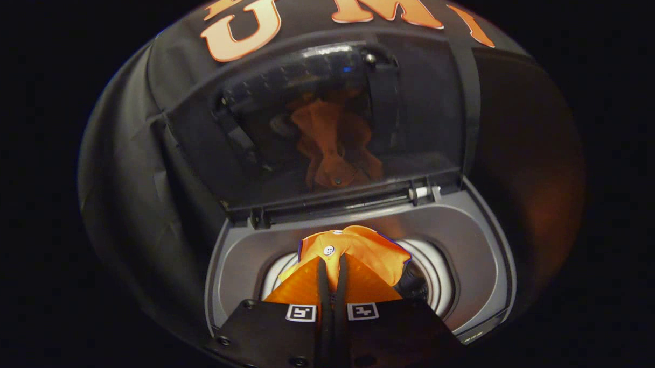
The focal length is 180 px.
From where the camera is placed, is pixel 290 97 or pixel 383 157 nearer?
pixel 290 97

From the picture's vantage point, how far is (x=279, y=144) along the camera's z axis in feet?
0.622

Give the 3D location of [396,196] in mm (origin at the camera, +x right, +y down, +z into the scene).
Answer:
(85, 18, 208)

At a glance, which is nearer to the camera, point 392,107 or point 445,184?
point 392,107

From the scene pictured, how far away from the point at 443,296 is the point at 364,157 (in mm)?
228

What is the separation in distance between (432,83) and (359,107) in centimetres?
8.8

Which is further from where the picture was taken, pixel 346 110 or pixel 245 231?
pixel 245 231

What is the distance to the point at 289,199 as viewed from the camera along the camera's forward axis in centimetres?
23.0

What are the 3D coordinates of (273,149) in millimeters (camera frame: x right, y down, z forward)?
(-62, -45, 193)

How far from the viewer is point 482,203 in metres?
0.150

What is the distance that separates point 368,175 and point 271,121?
0.426 feet

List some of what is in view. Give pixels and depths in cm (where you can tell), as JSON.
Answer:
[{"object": "washing machine", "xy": [479, 266]}, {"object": "orange garment", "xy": [360, 253]}, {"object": "pale end cap", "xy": [425, 192], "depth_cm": 18.8}, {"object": "booth wall", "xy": [123, 137]}]

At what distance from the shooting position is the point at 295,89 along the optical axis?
0.149 metres

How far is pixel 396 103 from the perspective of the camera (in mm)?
149

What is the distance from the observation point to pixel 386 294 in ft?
0.245

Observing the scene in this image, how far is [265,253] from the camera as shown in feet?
0.786

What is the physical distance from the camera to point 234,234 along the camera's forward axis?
0.762 feet

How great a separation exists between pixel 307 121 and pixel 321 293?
0.562 feet
